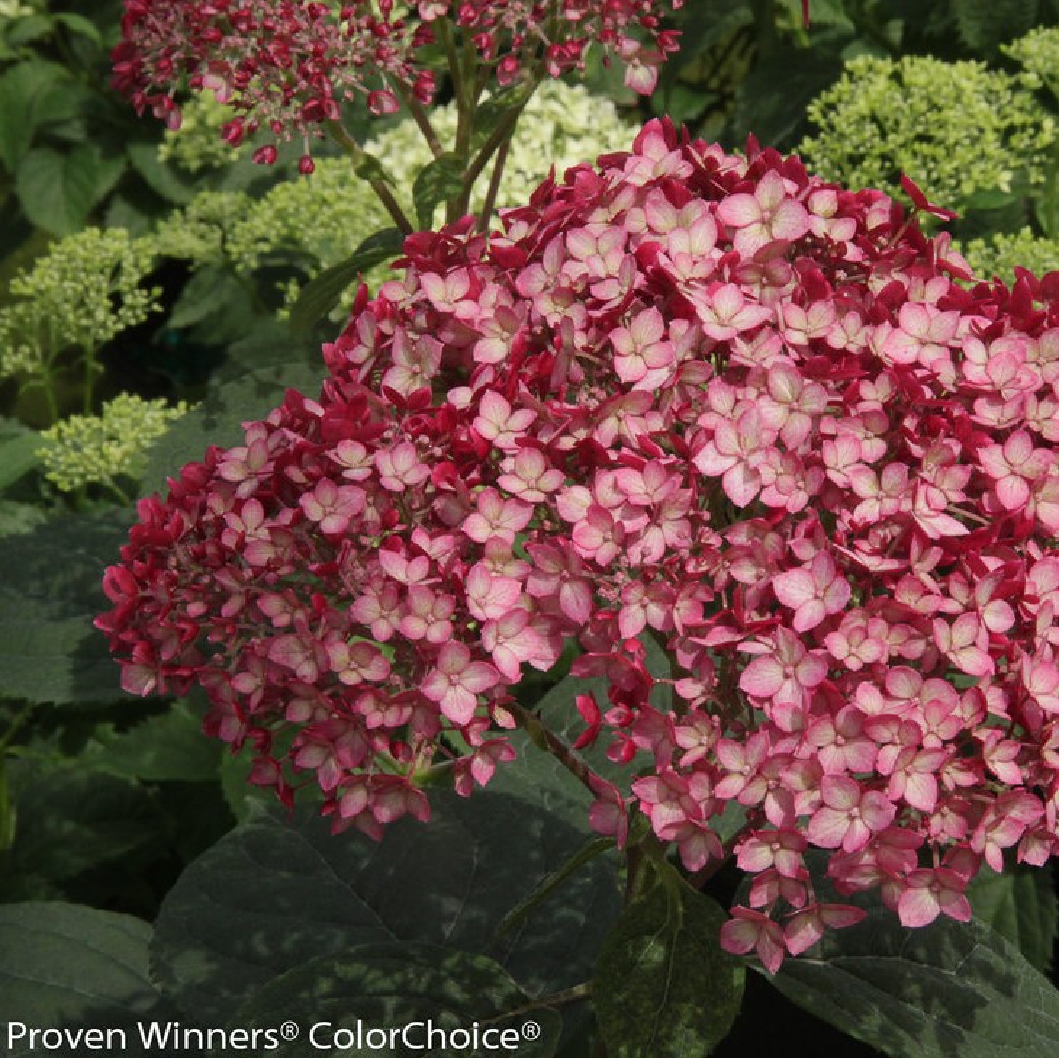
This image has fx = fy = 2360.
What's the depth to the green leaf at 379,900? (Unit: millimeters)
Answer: 544 millimeters
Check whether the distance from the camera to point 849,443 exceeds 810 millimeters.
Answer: No
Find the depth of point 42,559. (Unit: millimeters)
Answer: 594 millimeters
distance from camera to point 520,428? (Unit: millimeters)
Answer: 448 millimeters
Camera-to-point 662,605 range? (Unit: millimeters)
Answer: 435 millimeters
